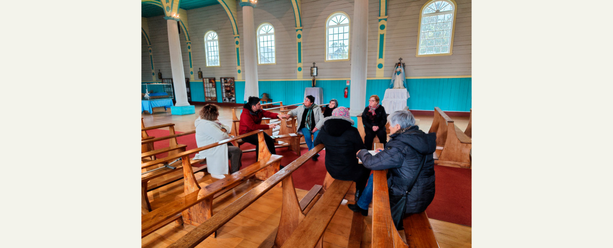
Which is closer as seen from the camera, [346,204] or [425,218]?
[425,218]

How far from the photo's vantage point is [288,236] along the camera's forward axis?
6.30ft

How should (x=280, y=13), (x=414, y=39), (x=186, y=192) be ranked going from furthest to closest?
1. (x=280, y=13)
2. (x=414, y=39)
3. (x=186, y=192)

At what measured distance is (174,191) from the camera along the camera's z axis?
3.01 metres

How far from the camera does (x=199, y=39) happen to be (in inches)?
530

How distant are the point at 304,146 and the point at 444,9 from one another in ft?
25.3

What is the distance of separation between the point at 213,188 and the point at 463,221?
8.01 ft

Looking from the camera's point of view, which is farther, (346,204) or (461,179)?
(461,179)

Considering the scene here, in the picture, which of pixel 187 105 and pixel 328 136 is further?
pixel 187 105

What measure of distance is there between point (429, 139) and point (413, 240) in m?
0.70

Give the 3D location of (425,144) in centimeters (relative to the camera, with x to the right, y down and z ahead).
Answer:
(85, 14, 168)

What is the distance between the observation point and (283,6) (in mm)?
11062

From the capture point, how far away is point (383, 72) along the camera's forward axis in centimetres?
973

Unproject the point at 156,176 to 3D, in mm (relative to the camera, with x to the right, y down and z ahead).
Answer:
(-1699, 589, 2689)

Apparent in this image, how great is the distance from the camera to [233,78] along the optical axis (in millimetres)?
13023

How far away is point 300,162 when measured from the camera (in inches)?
82.8

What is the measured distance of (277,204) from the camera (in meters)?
2.67

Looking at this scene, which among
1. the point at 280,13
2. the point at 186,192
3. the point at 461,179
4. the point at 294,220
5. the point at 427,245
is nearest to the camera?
the point at 427,245

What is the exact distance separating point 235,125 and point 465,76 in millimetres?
8318

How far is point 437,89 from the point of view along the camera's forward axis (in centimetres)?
912

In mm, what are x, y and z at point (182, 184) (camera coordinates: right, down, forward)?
(-1670, 813, 3203)

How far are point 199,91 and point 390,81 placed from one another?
1082 cm

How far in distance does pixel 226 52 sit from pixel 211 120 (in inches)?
434
